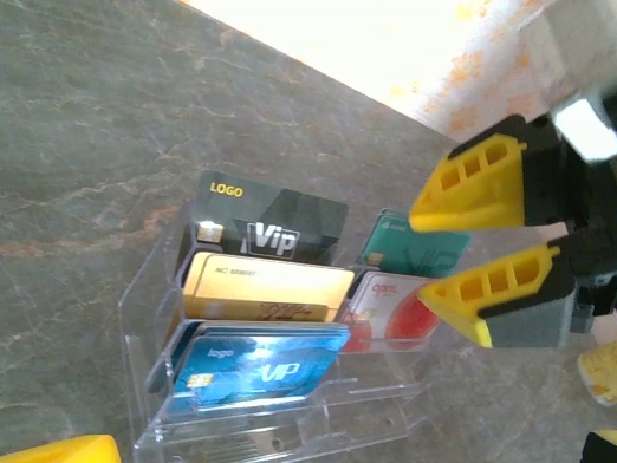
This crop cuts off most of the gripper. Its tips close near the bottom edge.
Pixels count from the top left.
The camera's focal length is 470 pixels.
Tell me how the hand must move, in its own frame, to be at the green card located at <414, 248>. right 39 mm, down 32 mm, forward 196 mm
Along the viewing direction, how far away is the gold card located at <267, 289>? about 223 mm
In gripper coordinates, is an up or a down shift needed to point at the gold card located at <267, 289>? down
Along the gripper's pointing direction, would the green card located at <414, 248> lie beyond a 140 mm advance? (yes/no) yes
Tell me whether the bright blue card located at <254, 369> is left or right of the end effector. left
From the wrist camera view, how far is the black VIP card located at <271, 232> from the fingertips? about 151 mm
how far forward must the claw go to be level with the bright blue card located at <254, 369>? about 117 mm
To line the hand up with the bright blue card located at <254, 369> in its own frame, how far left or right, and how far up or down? left 46 mm, down 64 mm
